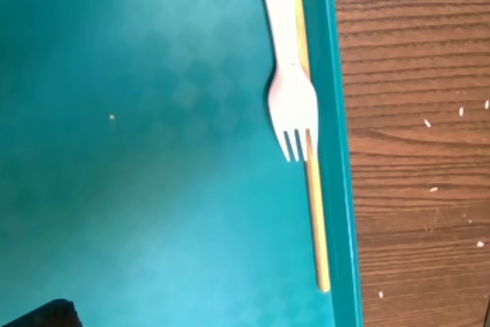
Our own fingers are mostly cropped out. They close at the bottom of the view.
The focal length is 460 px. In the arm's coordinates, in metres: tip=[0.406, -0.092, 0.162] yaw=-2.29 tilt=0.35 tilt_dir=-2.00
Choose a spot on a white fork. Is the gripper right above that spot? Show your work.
White fork: at (290, 96)
Spot straight below the gripper: (195, 122)
Gap right in the picture ≈ 0.048 m
Gap up in the picture ≈ 0.013 m
Picture right, in the arm's axes = (cos(yaw), sin(yaw)) = (cos(-2.29), sin(-2.29)) = (-0.659, -0.752)
Picture up, in the arm's axes = (-sin(yaw), cos(yaw)) = (0.752, -0.659)
Move = gap right * picture right + gap up * picture up = 0.048 * (-0.659, -0.752) + 0.013 * (0.752, -0.659) = (-0.022, -0.045) m
New position = tip + move = (0.406, -0.092) + (-0.022, -0.045) = (0.384, -0.137) m
Length of the move = sqrt((-0.022)^2 + (-0.045)^2) = 0.050 m
Lined up (within 0.02 m)? 0.050 >= 0.02, so no
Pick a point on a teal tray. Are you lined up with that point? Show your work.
Teal tray: at (71, 174)
Spot straight below the gripper: (195, 122)
Gap right in the picture ≈ -0.064 m
Gap up in the picture ≈ -0.021 m
Picture right, in the arm's axes = (cos(yaw), sin(yaw)) = (cos(-2.29), sin(-2.29)) = (-0.659, -0.752)
Picture up, in the arm's axes = (-sin(yaw), cos(yaw)) = (0.752, -0.659)
Move = gap right * picture right + gap up * picture up = -0.064 * (-0.659, -0.752) + (-0.021) * (0.752, -0.659) = (0.026, 0.062) m
New position = tip + move = (0.406, -0.092) + (0.026, 0.062) = (0.432, -0.030) m
Length of the move = sqrt(0.026^2 + 0.062^2) = 0.067 m
Lined up (within 0.02 m)? 0.067 >= 0.02, so no
